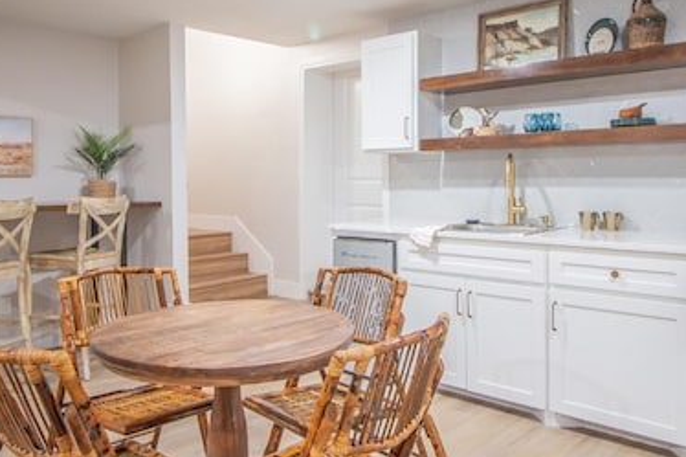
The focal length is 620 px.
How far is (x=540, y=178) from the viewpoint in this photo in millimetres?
3653

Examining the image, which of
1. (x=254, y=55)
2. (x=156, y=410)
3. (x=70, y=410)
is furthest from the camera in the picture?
(x=254, y=55)

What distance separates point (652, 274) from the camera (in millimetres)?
2728

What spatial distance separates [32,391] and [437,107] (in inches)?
125

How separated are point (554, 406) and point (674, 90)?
169 centimetres

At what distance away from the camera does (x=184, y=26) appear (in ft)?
14.0

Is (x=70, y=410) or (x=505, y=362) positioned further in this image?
(x=505, y=362)

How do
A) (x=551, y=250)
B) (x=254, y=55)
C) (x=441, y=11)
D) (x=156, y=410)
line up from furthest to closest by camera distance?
1. (x=254, y=55)
2. (x=441, y=11)
3. (x=551, y=250)
4. (x=156, y=410)

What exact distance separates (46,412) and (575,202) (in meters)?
2.97

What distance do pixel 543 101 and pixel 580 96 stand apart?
21 centimetres

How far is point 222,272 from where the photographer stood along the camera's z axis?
574cm

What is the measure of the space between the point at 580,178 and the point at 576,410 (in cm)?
127

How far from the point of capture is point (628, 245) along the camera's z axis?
2.78 m

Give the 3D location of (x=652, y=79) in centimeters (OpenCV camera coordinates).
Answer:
(160, -77, 325)

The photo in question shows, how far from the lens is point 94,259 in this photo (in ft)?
12.2

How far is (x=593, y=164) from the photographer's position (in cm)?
345

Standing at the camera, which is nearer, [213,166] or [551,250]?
[551,250]

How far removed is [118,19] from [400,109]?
6.64 feet

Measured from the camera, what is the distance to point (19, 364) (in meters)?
1.27

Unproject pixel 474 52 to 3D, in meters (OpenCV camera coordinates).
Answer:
(0.82, -1.11, 3.88)

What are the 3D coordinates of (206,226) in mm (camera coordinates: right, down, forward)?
(-1443, -24, 6400)

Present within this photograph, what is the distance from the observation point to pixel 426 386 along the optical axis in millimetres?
1536
